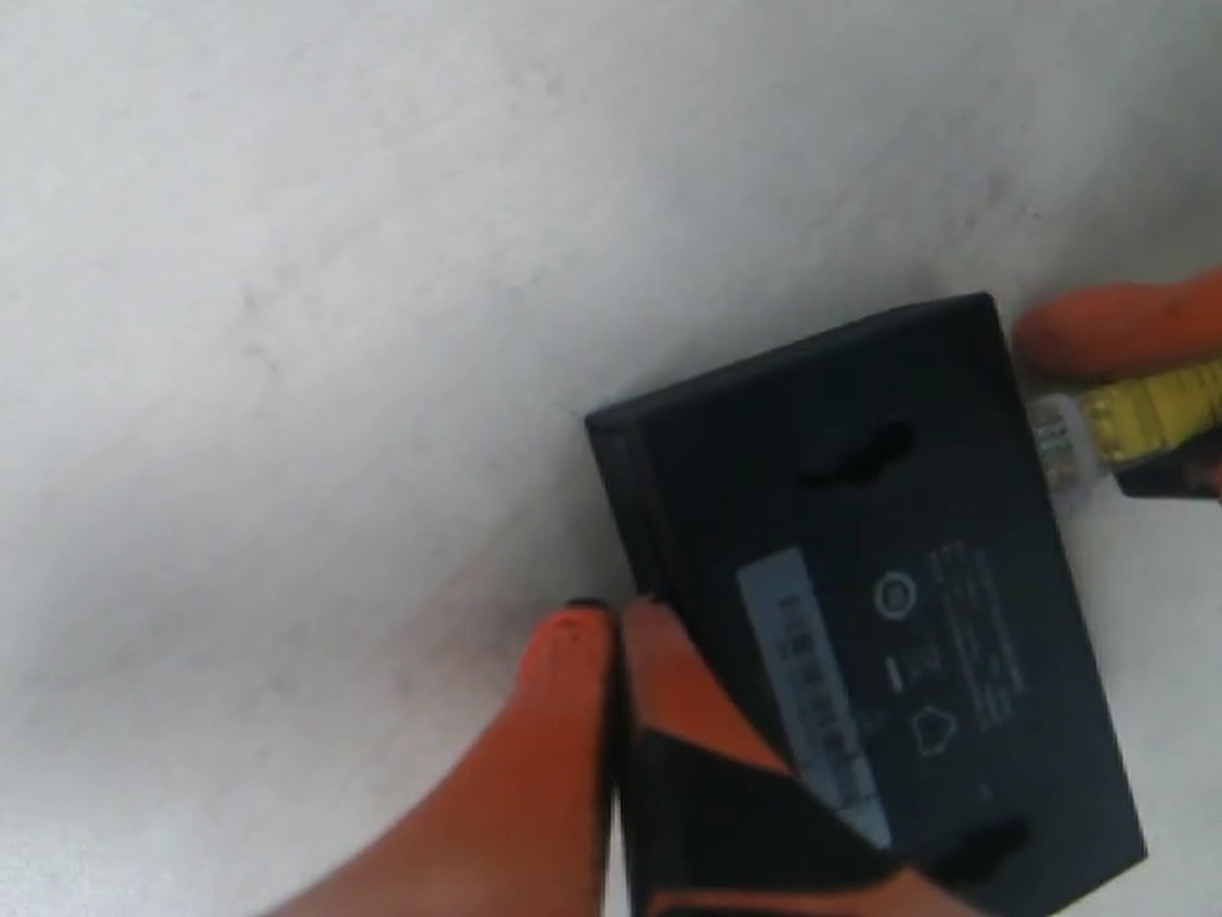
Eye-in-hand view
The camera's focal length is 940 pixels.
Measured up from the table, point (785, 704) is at 2.2 cm.
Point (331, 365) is 0.0 cm above the table.
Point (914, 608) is 2.3 cm above the table.
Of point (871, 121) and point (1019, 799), point (1019, 799) is higher.
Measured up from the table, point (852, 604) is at 2.3 cm.
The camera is 12.5 cm above the table.
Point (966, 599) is 2.2 cm above the table.
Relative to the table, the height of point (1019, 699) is 2.2 cm.
